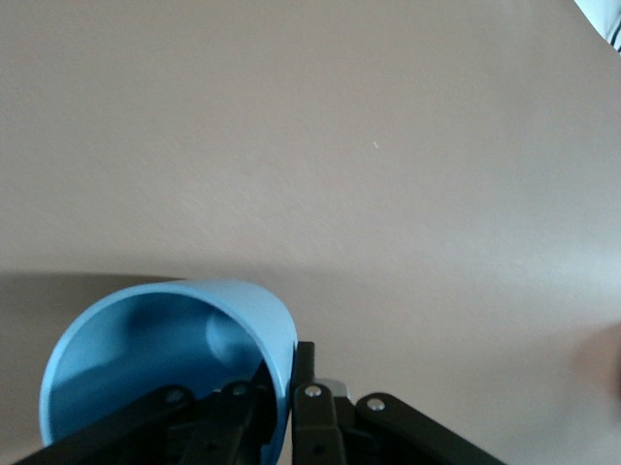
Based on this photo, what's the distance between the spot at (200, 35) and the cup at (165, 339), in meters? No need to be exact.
Around 0.16 meters, point to point.

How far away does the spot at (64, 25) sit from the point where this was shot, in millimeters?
I'd estimate 170 millimeters.

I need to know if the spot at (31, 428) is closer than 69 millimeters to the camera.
nope

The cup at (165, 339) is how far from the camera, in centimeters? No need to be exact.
Estimated at 17 centimeters.

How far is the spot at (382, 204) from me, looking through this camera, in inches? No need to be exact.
Estimated at 12 inches.

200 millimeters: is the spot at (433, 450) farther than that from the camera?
nope

